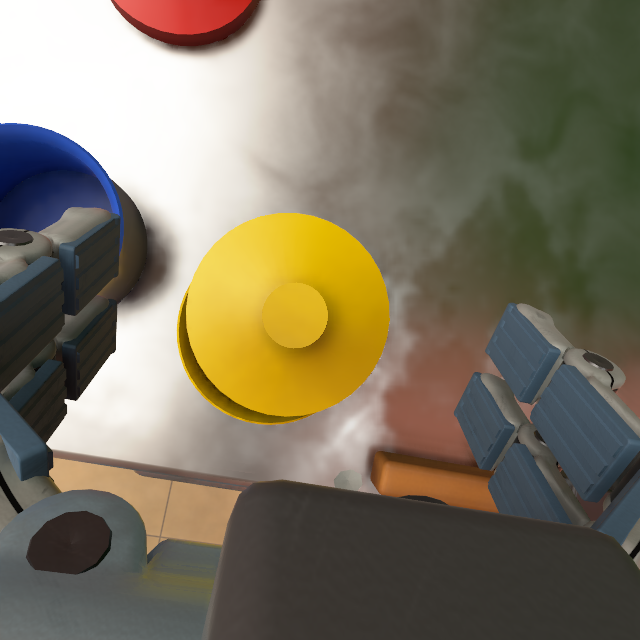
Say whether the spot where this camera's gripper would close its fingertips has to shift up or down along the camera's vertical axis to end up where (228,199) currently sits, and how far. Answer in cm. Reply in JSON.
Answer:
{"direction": "up", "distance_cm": 7.7}

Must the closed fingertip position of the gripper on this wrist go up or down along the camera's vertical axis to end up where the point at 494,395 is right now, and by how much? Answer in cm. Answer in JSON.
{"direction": "down", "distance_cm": 2.3}

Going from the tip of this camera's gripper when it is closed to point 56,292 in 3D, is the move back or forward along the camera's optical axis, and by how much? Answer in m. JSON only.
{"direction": "back", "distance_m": 0.048}

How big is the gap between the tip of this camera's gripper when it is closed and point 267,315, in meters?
0.047

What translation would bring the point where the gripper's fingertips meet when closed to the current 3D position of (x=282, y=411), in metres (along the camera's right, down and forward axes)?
(-0.014, 0.042, 0.069)

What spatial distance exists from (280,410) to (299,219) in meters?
0.092

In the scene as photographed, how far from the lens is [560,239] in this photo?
31.5 cm

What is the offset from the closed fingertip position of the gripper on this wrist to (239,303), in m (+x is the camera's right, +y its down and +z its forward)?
(-0.032, -0.009, 0.056)

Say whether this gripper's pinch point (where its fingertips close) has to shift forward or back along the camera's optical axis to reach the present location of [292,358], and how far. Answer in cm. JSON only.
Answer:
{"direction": "forward", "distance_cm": 5.7}

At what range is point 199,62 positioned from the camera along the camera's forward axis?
0.280 metres

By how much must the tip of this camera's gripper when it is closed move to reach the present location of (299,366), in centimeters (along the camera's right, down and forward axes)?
(-0.6, 1.9, 6.0)

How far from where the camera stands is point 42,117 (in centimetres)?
26.9

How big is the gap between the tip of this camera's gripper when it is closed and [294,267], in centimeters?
6.3

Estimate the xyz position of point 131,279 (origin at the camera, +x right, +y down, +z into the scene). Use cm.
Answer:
(-10.9, -2.3, 26.4)

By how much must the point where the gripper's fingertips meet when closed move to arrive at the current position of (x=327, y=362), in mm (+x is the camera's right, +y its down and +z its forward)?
(7, 18, 63)

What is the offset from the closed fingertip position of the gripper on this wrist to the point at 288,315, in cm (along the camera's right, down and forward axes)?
(-1.0, -0.4, 4.4)

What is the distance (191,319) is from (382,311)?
0.091 meters

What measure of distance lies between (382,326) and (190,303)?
0.092m

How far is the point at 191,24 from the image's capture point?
0.872 ft

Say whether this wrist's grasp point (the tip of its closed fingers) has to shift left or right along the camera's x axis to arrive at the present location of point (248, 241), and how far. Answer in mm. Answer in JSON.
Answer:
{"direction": "left", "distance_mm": 29}
